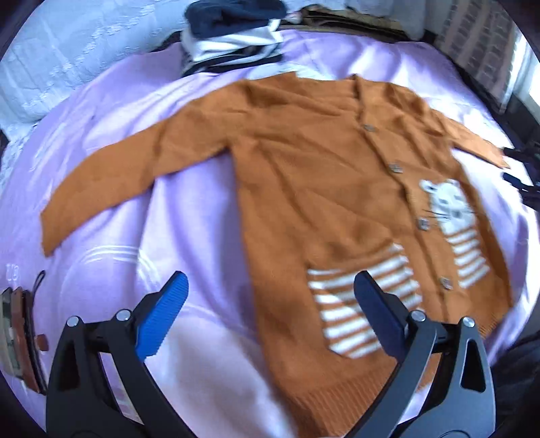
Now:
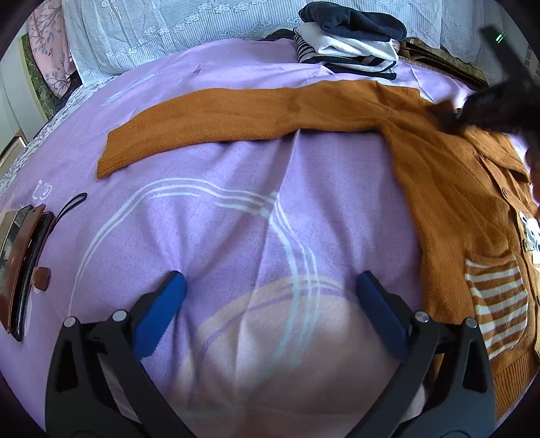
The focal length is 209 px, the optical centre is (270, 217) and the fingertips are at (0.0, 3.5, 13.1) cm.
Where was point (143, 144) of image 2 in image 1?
[64, 224]
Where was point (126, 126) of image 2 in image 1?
[49, 206]
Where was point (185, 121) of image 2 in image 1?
[84, 193]
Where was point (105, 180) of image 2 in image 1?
[51, 257]
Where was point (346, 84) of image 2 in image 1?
[211, 97]
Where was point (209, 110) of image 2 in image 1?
[98, 176]
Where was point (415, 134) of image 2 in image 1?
[271, 140]
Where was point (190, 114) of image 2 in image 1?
[86, 184]
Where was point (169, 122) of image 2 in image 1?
[75, 196]
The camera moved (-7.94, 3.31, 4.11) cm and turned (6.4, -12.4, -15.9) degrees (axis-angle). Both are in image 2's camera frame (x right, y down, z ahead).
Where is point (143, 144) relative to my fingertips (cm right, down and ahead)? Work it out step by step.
Same point in image 1: (64, 224)
Lens distortion: too large to triangulate
Depth ≈ 16.1 cm
Right of the camera ≈ -12.0 cm
Down from the camera ≈ -6.9 cm
From the fingertips = (right, down, depth) - fingertips = (-12.0, -6.9, 16.1) - (0.0, 3.5, 13.1) = (-12.0, -10.4, 3.0) cm
Would closing now pinch that exact spot? no
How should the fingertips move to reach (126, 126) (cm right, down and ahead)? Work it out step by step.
Same point in image 1: (49, 206)
Lens distortion: too large to triangulate
Depth ≈ 17.7 cm
Right of the camera ≈ -16.3 cm
Down from the camera ≈ -10.3 cm
From the fingertips = (right, down, depth) - fingertips = (-16.3, -10.3, 17.7) - (0.0, 3.5, 13.1) = (-16.3, -13.8, 4.6) cm
Would closing now pinch that exact spot? no
